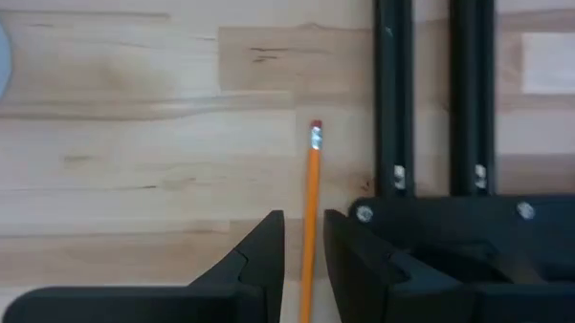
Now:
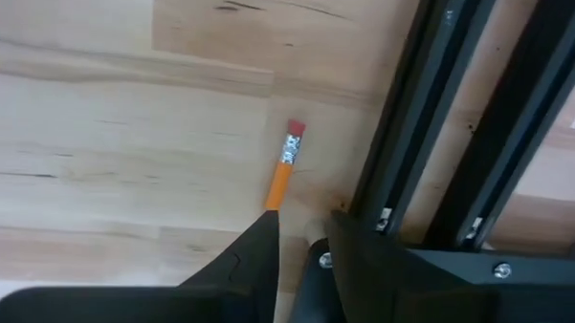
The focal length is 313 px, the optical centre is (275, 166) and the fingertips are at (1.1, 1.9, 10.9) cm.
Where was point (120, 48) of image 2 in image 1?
[200, 92]
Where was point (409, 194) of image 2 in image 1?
[410, 164]
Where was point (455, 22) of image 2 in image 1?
[394, 32]
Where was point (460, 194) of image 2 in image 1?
[457, 155]
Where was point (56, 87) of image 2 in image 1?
[162, 123]
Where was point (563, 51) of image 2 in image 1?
[472, 34]
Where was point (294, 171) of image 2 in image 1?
[323, 159]
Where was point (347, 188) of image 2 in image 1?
[367, 170]
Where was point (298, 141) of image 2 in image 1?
[320, 131]
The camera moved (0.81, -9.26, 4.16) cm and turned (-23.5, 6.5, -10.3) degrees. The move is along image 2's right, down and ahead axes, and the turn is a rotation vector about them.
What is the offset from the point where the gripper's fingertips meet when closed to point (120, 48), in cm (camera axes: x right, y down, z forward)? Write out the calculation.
Same point in image 1: (200, 92)
Lens distortion: small
Without the rotation = (200, 92) rotated by (23.5, -6.5, 10.3) degrees = (171, -95)
Shift in y = -95 - 48 = -143 px
Pixels from centre = -95 - 166 = -261 px
Depth = (focal length × move down - pixels from centre × move ahead) / shift = (313 × (-9.26) - (-261) × 4.16) / (-143) = (-2898.38 - (-1085.76)) / (-143) = -1812.62 / (-143) = 12.7 cm
Right of the camera ≈ -6.4 cm
Down from the camera ≈ -4.9 cm
From the fingertips = (right, down, depth) - fingertips = (-6.4, -4.9, 12.7) - (1.1, 1.9, 10.9) = (-7.5, -6.8, 1.8) cm
Would the fingertips close on that exact spot? no
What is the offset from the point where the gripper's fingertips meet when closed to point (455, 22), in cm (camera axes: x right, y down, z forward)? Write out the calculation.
Same point in image 1: (394, 32)
Lens distortion: small
Without the rotation = (394, 32) rotated by (23.5, -6.5, 10.3) degrees = (424, -121)
Shift in y = -121 - 22 = -143 px
Pixels from centre = -121 - 166 = -287 px
Depth = (focal length × move down - pixels from centre × move ahead) / shift = (313 × (-9.26) - (-287) × 4.16) / (-143) = (-2898.38 - (-1193.92)) / (-143) = -1704.46 / (-143) = 11.9 cm
Right of the camera = (x - centre x) × depth / focal length = (455 - 275) × 11.9 / 313 = 6.8 cm
Down from the camera = (y - centre y) × depth / focal length = (22 - 166) × 11.9 / 313 = -5.5 cm
From the fingertips = (right, down, depth) - fingertips = (6.8, -5.5, 11.9) - (1.1, 1.9, 10.9) = (5.7, -7.4, 1.0) cm
Would the fingertips close on that exact spot? no
